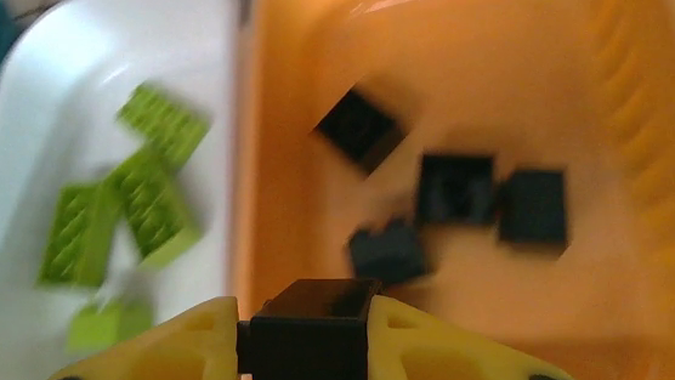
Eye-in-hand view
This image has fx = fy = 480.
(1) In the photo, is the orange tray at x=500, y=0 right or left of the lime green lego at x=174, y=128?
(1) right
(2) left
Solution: (1) right
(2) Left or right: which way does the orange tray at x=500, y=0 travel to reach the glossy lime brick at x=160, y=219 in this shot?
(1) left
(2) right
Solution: (1) left
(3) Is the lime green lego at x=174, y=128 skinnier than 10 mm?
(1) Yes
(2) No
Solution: (2) No
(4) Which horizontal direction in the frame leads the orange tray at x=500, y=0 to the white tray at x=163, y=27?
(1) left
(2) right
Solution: (1) left
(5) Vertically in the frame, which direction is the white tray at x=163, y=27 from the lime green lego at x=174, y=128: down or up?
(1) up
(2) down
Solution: (1) up
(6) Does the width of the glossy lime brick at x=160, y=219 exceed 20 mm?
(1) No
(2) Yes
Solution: (2) Yes
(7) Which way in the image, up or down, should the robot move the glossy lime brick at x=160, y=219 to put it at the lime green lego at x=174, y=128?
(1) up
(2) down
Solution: (1) up
